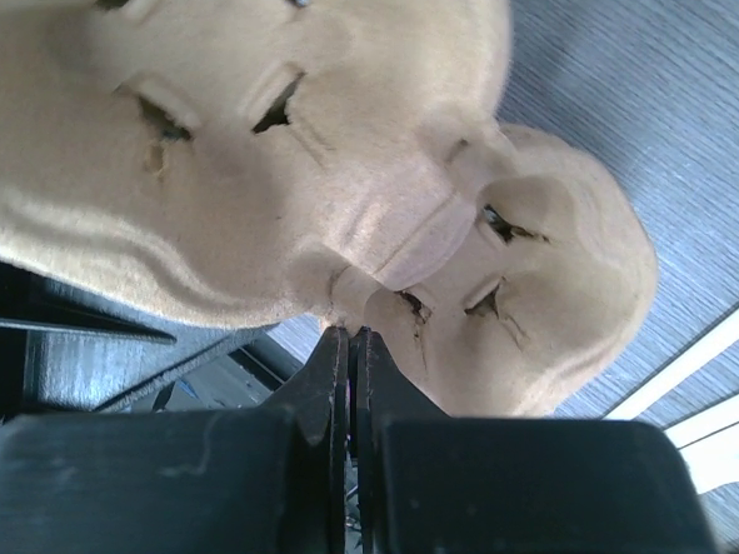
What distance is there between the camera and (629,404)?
10.38 inches

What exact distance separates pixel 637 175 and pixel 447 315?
116 mm

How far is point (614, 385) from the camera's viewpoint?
0.865ft

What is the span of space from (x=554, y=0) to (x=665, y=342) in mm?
169

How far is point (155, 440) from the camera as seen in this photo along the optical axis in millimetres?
33

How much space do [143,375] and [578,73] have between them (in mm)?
213

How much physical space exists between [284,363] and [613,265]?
0.831ft

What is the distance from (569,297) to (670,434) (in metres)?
0.15

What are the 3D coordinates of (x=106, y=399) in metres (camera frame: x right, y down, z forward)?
(-0.091, 0.042, 0.167)

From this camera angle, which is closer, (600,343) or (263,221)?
(263,221)

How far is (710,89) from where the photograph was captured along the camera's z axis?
19.8 centimetres

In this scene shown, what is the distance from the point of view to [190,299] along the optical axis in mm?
135

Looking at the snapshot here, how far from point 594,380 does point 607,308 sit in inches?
4.52

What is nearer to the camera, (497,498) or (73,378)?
(497,498)

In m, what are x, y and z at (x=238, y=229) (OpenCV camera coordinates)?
(-0.038, -0.014, 0.143)

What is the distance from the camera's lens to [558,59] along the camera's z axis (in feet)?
0.70

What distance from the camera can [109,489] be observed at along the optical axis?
0.103ft

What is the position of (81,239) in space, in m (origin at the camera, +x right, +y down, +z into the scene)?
(-0.073, -0.010, 0.123)

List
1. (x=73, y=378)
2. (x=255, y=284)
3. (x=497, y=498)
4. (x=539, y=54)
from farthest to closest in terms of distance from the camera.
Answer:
(x=539, y=54)
(x=73, y=378)
(x=255, y=284)
(x=497, y=498)

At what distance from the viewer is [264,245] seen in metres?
0.14

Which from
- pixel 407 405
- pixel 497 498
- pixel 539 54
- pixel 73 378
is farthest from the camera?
pixel 539 54

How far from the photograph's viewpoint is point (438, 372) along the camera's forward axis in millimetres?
171

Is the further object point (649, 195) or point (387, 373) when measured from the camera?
point (649, 195)
